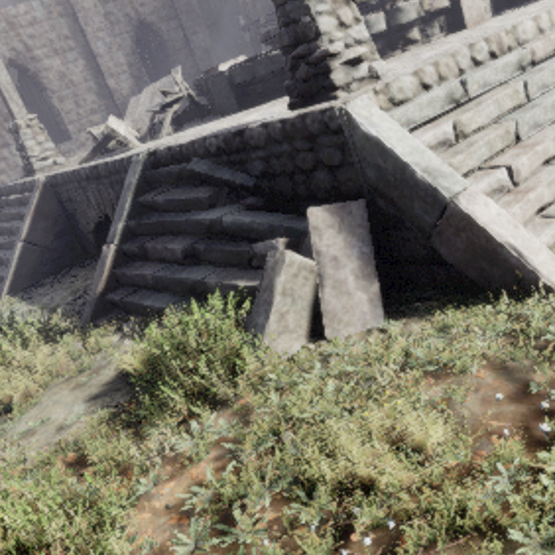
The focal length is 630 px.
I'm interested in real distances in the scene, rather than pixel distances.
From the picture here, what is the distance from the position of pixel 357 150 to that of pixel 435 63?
4.39 feet

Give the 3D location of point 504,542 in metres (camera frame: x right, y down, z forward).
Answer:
(0.98, 1.13, 2.57)

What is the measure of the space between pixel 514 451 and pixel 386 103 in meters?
3.40

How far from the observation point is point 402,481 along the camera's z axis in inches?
119

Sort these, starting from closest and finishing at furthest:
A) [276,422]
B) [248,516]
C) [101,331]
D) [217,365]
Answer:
[248,516] < [276,422] < [217,365] < [101,331]

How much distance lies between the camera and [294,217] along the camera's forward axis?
19.5 feet

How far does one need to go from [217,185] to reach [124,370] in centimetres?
245

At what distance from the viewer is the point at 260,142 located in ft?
20.1

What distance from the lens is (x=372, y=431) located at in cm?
344

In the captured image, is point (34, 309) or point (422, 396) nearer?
point (422, 396)

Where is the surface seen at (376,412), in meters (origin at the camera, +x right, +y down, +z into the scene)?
(0.58, 0.78, 3.56)

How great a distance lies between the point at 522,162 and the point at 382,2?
7.52 metres

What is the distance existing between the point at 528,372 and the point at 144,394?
9.45 feet

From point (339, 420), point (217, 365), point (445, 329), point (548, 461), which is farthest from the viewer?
point (217, 365)

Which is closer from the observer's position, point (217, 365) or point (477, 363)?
point (477, 363)

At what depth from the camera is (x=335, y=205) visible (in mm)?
5180

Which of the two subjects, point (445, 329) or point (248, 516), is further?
point (445, 329)

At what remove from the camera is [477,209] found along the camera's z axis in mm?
4654

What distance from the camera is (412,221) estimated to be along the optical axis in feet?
16.7

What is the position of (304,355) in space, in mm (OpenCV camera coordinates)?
(224, 620, 4912)

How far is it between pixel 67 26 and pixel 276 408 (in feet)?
98.4

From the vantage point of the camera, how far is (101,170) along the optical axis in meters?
9.50

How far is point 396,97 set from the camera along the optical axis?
18.1ft
